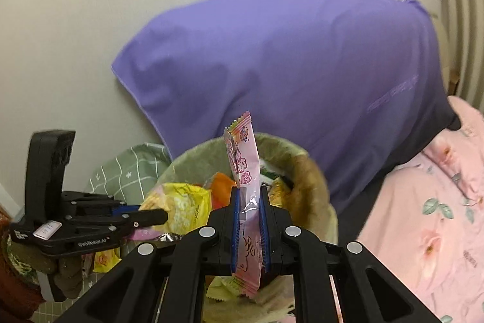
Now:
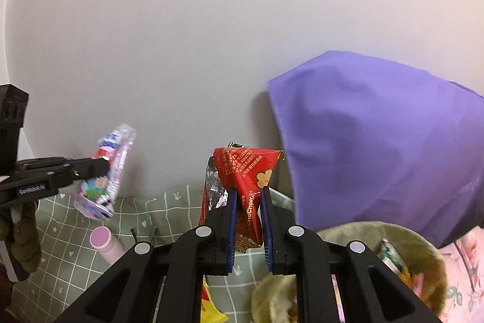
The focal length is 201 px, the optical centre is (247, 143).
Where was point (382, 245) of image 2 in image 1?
hidden
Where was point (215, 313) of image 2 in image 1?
hidden
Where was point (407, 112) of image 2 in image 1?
[229, 27]
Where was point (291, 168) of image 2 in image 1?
[150, 120]
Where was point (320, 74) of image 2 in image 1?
[141, 40]
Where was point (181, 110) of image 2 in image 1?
[77, 111]
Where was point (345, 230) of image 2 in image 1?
[191, 151]
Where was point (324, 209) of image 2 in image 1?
[186, 143]
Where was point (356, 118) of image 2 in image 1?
[174, 56]
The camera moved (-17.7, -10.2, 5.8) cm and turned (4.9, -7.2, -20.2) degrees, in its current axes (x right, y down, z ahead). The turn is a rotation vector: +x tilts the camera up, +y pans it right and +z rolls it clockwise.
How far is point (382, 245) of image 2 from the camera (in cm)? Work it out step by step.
Same point in image 1: hidden, so can't triangulate
Depth ≈ 21.2 cm
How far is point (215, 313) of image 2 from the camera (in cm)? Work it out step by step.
Same point in image 1: hidden, so can't triangulate
Depth ≈ 21.8 cm
